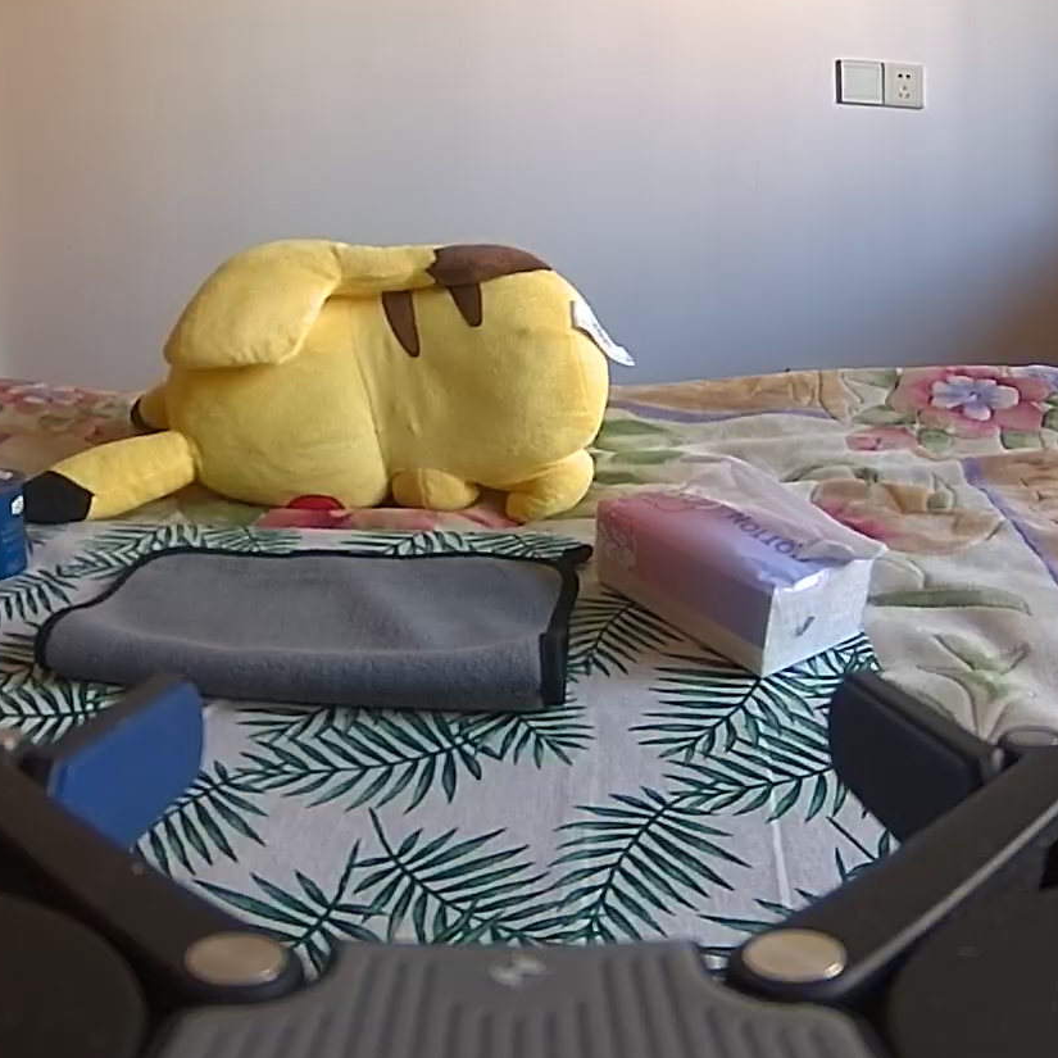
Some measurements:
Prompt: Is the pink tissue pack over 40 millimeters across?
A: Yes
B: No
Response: A: Yes

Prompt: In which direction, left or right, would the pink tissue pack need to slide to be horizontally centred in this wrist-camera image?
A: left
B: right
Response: A: left

